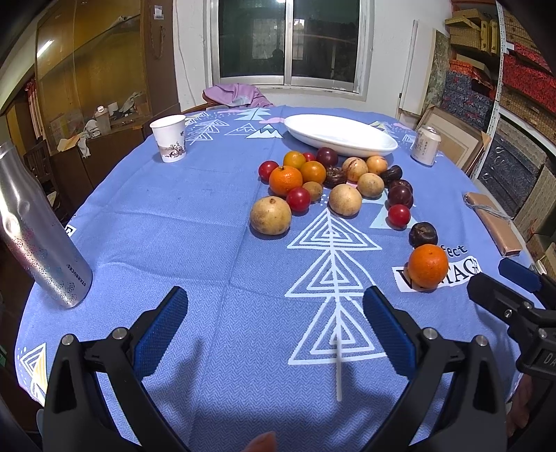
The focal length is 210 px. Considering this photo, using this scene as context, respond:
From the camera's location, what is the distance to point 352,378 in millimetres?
128

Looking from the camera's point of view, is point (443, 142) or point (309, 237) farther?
point (443, 142)

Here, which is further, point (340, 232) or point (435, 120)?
point (435, 120)

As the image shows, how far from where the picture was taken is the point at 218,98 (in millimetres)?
1067

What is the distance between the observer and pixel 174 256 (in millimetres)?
213

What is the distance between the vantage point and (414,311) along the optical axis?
0.538ft

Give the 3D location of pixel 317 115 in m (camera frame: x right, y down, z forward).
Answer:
(0.113, -0.301, 0.503)

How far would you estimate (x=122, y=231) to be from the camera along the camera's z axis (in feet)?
0.775

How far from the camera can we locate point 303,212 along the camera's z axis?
27.2cm

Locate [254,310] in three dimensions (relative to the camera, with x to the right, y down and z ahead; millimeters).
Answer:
(-17, 69, 174)

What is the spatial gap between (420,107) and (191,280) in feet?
6.257

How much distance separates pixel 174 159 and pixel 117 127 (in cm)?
104.0

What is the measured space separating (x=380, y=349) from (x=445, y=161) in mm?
563

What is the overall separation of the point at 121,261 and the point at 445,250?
0.408 meters

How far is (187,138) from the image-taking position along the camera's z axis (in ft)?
1.558

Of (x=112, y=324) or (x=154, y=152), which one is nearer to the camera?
(x=112, y=324)

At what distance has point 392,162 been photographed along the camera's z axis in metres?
0.396
